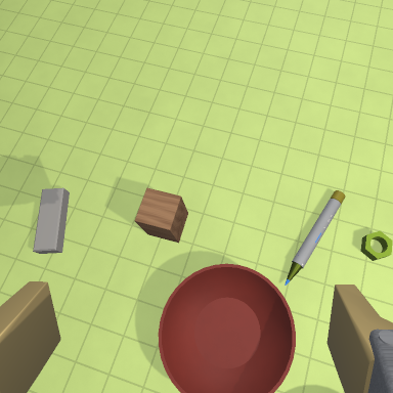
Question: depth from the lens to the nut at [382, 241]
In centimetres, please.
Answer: 33.4

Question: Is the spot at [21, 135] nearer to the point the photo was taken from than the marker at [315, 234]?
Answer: No.

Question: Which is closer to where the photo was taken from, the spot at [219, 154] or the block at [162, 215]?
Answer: block at [162, 215]

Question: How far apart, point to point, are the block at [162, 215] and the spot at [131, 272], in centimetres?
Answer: 8.2

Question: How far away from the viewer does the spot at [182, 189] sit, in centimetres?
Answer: 38.6

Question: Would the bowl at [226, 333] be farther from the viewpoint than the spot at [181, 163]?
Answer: No.

